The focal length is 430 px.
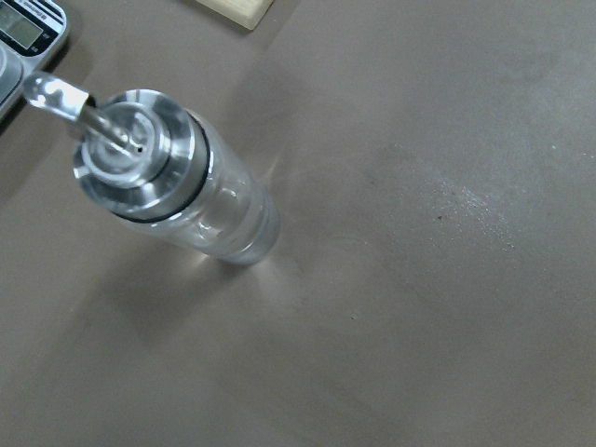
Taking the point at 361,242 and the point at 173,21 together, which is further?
the point at 173,21

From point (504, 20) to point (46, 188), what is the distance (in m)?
0.387

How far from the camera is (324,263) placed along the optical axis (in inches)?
12.41

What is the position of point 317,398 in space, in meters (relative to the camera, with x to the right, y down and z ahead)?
(0.013, 0.123, 0.300)

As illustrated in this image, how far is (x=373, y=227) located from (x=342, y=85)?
115 millimetres

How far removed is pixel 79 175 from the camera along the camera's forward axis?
0.169 meters

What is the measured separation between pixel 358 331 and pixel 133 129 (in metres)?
0.210

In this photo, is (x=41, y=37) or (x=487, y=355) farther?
(x=41, y=37)

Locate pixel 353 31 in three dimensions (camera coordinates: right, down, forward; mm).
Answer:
(43, -152, 342)

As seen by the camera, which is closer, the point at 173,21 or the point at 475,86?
the point at 475,86

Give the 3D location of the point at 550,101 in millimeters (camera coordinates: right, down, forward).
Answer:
(184, -88, 313)

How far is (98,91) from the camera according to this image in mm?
362

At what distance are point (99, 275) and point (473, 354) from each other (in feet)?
0.924

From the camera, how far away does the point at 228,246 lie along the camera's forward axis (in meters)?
0.247

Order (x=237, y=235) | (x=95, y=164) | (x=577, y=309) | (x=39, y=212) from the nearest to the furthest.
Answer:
(x=95, y=164)
(x=237, y=235)
(x=577, y=309)
(x=39, y=212)

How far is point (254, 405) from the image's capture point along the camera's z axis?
305mm

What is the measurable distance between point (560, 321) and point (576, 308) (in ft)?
0.047

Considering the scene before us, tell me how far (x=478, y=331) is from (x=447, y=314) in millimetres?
23

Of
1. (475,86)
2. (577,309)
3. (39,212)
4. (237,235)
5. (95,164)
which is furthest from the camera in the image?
(39,212)

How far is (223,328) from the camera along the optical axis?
1.039ft

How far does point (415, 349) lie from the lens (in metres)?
0.297

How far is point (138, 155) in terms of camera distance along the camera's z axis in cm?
16.0

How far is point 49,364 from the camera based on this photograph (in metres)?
0.328
